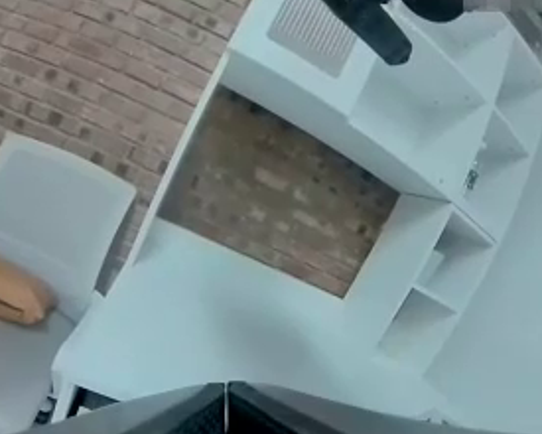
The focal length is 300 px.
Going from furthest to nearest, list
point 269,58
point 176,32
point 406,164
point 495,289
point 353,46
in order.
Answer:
point 495,289 → point 176,32 → point 406,164 → point 353,46 → point 269,58

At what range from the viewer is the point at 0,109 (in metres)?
0.665

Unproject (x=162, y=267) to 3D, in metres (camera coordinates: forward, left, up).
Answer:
(0.656, 0.251, -0.117)

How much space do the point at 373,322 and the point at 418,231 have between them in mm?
295

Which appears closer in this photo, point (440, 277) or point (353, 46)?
point (353, 46)

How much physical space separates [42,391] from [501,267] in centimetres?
142.2

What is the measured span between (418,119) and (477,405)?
101.7 cm

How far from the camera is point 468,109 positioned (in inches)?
32.93

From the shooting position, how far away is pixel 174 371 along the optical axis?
0.351 meters

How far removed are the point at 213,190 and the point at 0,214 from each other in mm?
629

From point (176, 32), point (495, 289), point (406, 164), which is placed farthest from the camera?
point (495, 289)

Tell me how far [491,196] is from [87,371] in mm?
1181

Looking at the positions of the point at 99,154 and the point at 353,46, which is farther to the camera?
the point at 99,154

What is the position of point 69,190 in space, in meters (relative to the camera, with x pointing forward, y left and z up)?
(0.715, 0.553, 0.083)

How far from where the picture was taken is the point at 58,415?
10.52 inches

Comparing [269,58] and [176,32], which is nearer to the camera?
[269,58]

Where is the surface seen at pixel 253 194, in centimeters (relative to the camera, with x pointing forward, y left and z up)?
(93.7, 5.5, 7.2)

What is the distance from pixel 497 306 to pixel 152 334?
1.128 m

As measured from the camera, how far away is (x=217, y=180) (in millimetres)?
896

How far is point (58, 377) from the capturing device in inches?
17.17

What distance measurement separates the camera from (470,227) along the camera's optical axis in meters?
0.838

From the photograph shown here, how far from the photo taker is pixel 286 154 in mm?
943

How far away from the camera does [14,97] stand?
0.673 m
